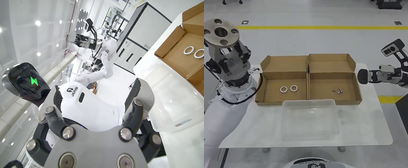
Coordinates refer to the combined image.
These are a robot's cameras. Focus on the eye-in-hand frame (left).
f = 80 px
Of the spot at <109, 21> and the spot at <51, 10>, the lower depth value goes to the spot at <51, 10>.
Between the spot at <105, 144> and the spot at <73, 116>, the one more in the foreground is the spot at <105, 144>.
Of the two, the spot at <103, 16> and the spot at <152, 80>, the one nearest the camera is the spot at <152, 80>.
